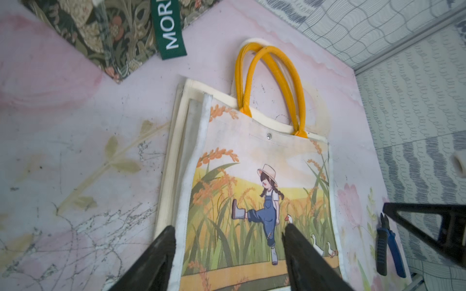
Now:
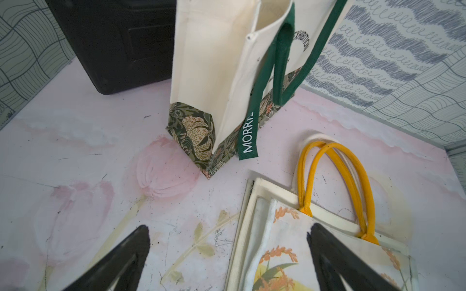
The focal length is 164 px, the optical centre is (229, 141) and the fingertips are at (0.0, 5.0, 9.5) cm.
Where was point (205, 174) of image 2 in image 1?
[112, 75]
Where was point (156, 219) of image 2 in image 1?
[28, 137]
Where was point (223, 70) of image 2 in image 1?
out of view
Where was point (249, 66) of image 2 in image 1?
out of view
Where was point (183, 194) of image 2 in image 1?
[77, 103]
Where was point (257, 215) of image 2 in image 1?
[191, 119]
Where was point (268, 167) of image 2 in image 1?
[203, 73]
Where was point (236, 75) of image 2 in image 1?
out of view
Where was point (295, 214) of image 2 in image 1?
[234, 114]
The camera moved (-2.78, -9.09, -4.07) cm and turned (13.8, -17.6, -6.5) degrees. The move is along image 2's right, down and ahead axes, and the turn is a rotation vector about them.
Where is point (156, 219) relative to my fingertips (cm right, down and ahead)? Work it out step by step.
In image 1: (28, 137)
Lens distortion: small, but non-square pixels can throw off triangulation
Depth ~ 25.4 cm
Right of the camera ~ -11.4 cm
Down from the camera ~ 11.3 cm
Offset = (right, down, depth) - fingertips = (-11.4, 11.3, 25.4) - (0.0, 5.0, 9.5) = (-11.4, 6.3, 15.9) cm
Would closing now pinch that exact spot? no
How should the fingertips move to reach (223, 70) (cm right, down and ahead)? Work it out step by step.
In image 1: out of view, so can't triangulate
Depth ~ 18.1 cm
Right of the camera ~ -0.7 cm
Down from the camera ~ -7.3 cm
Offset = (right, down, depth) - fingertips = (-0.7, -7.3, 18.1) - (0.0, 5.0, 9.5) = (-0.7, -12.3, 8.6) cm
Would closing now pinch that exact spot? no
